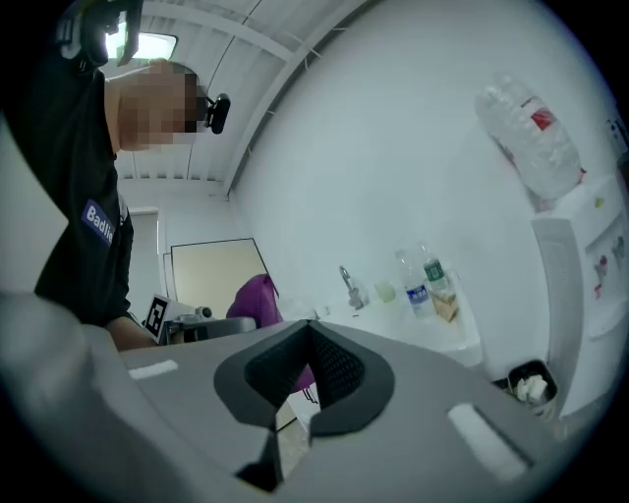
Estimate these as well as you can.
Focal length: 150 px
1. I'm trying to figure out if the cloth at column 250, row 299 or the spot at column 199, row 172 is closer to the camera. Which?
the cloth at column 250, row 299
2. At what distance from the camera does the spot at column 428, row 219 appear?
55.0 cm
3. Range to the spot at column 227, row 256?
139.9 cm
